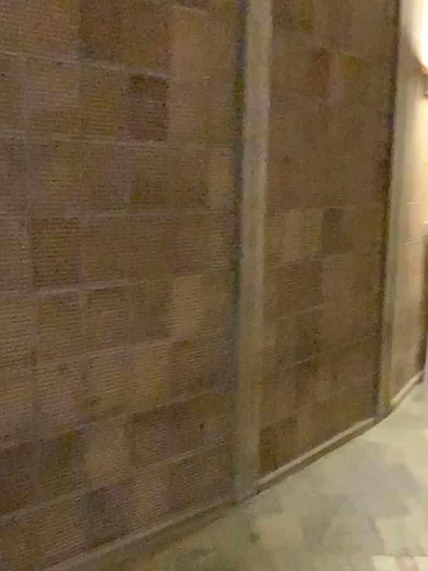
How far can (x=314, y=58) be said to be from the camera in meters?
4.86

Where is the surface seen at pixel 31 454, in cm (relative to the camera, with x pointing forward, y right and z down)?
(342, -63, 58)

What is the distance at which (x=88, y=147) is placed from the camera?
3567 millimetres

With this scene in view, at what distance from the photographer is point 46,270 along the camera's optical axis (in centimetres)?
342

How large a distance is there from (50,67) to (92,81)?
0.21m

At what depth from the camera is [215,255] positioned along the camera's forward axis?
14.0ft

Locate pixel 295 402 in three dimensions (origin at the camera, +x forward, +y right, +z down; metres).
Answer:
(4.97, 0.41, 0.58)

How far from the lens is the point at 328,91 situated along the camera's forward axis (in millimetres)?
4986

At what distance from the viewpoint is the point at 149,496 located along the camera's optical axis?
399 centimetres

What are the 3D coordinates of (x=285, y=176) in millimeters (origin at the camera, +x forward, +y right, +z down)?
(4756, 334, -502)

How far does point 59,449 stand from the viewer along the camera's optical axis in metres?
3.53

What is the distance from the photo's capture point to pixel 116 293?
3748 millimetres

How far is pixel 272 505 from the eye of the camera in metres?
4.42
